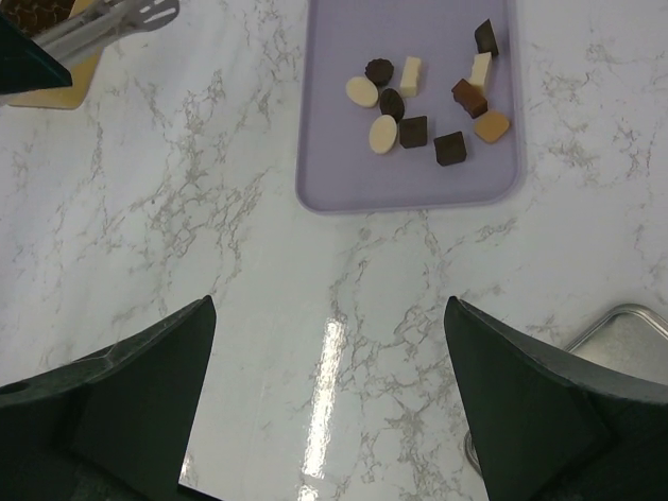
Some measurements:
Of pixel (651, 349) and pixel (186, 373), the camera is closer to pixel (186, 373).
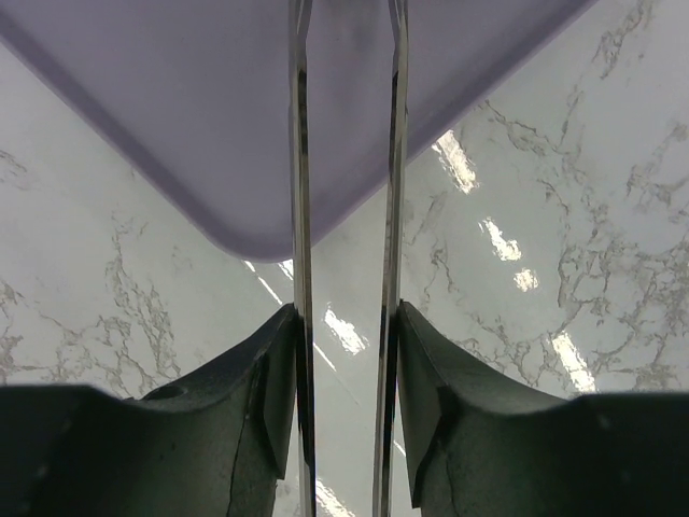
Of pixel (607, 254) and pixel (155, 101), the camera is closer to pixel (155, 101).
